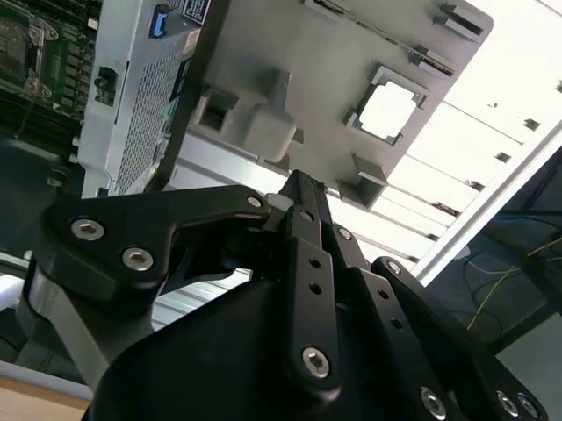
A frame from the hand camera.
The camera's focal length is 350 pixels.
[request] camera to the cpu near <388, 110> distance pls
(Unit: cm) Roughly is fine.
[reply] About 33 centimetres
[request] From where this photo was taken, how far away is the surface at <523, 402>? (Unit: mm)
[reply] About 82 millimetres
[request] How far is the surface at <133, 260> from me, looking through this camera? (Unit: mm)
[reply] About 71 millimetres
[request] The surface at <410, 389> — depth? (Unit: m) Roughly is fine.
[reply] About 0.07 metres
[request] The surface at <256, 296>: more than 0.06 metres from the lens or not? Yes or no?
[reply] Yes
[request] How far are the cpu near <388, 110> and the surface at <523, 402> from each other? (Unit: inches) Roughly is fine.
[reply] About 11 inches
